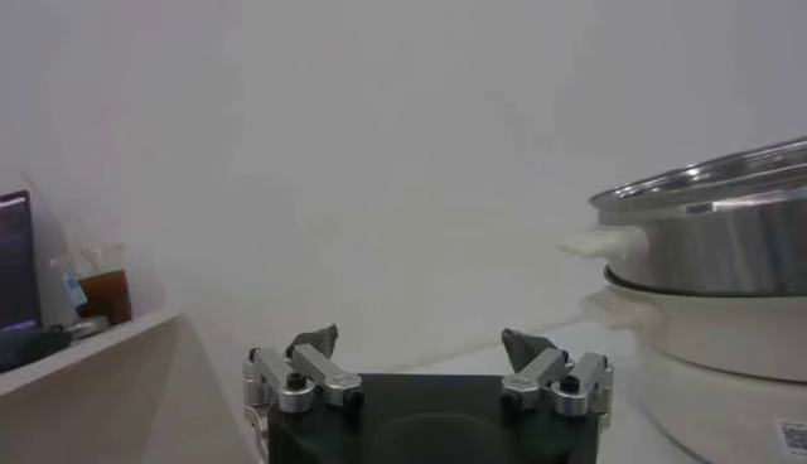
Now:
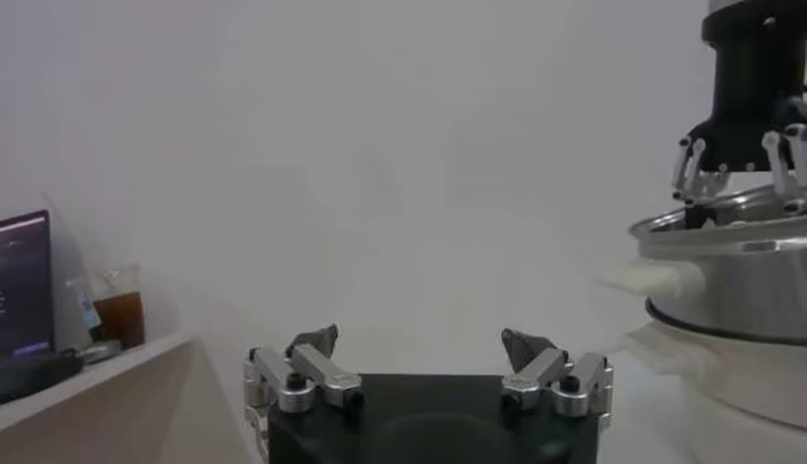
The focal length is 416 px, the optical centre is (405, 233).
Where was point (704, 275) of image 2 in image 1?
[648, 237]
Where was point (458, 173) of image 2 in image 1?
[435, 149]
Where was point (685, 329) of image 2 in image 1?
[633, 289]
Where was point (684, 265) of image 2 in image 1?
[630, 229]
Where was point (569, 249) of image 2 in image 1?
[542, 222]
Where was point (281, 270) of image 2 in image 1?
[264, 247]
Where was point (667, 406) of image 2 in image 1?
[628, 366]
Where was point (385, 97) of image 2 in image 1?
[362, 75]
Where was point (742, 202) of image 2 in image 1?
[694, 174]
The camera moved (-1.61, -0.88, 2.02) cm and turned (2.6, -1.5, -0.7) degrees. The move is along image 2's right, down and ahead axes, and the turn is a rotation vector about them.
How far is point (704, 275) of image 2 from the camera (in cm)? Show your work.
In image 1: (648, 237)
Lens distortion: small
With the camera's turn undone = (648, 237) rotated by (-2.6, 1.5, 0.7) degrees = (663, 259)
Parallax in x = 663 - 704 = -41 px
Pixels from centre = 663 - 405 = 258 px
Depth = (focal length * move right - pixels from centre * move ahead) / parallax = (416 * (-1.61) - 258 * 2.02) / (-41) = (-669.76 - 521.16) / (-41) = -1190.92 / (-41) = 29.0 cm
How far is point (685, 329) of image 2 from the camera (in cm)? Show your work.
In image 1: (633, 289)
Lens distortion: small
With the camera's turn undone = (633, 289) rotated by (-2.6, 1.5, 0.7) degrees = (648, 312)
Parallax in x = 648 - 685 = -37 px
Pixels from centre = 648 - 405 = 243 px
Depth = (focal length * move right - pixels from centre * move ahead) / parallax = (416 * (-1.61) - 243 * 2.02) / (-37) = (-669.76 - 490.86) / (-37) = -1160.62 / (-37) = 31.4 cm
